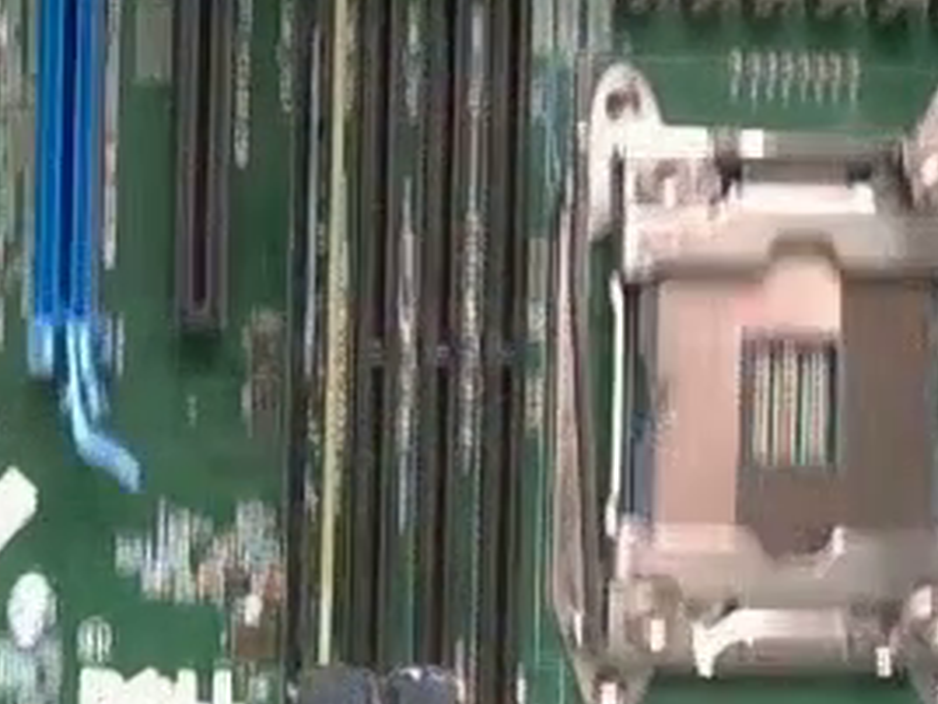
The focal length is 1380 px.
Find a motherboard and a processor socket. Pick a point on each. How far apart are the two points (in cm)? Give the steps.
Motherboard: pixel (330, 57), depth ~ 21.9 cm
Processor socket: pixel (789, 309), depth ~ 22.1 cm
Offset across the image ~ 8.4 cm
Depth offset = 22.1 - 21.9 = 0.2 cm
Straight-line distance = sqrt(offset across the image**2 + depth offset**2) = sqrt(8.4**2 + 0.2**2) = 8.4 cm
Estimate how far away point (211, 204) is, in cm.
21.8
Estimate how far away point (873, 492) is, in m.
0.222
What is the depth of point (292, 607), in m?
0.219
